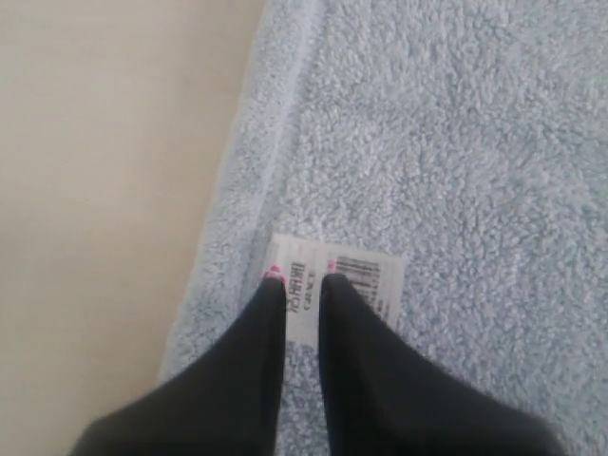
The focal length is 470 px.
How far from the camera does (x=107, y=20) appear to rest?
172mm

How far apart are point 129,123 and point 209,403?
12.6 cm

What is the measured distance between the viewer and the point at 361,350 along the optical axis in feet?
0.265

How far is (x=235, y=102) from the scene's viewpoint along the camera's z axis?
0.164 m

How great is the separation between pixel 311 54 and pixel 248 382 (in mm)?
127

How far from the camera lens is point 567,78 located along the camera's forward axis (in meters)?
0.165

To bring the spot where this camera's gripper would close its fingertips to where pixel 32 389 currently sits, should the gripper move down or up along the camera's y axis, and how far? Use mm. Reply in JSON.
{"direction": "down", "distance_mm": 27}

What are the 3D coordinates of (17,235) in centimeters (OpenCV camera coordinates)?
(-9.6, 1.0, 16.0)

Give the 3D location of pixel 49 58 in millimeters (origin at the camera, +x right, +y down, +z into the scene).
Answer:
(-91, -53, 170)

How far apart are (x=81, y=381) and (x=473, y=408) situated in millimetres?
132

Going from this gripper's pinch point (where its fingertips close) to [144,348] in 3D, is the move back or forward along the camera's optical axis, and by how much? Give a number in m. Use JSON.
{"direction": "forward", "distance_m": 0.032}

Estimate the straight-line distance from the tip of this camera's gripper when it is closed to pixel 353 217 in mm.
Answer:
54

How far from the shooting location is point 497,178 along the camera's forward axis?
0.534 feet

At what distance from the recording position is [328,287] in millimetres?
109

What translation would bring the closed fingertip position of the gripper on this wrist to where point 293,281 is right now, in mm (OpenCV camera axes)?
(-5, -6, 40)

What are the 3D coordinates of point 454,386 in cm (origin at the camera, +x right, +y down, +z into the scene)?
(2.2, 2.6, 6.9)

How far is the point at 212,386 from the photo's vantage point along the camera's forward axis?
2.65 inches

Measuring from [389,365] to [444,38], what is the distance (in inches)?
5.14

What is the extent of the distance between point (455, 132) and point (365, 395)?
0.397 feet

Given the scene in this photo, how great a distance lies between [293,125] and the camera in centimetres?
16.5

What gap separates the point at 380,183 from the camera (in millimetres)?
163

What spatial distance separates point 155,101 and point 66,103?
32mm
